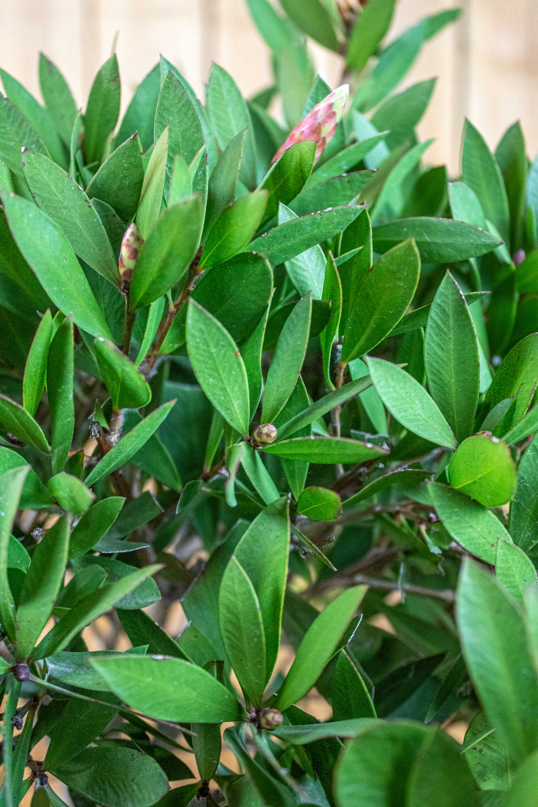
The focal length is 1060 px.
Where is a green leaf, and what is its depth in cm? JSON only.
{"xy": [267, 569], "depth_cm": 33.9}
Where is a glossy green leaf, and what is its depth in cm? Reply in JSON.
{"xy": [452, 357], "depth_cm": 35.5}
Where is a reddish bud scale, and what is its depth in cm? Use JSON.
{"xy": [318, 123], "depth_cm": 36.9}
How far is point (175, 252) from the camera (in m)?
0.325
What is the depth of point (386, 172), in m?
0.447
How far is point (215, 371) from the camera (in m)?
0.330
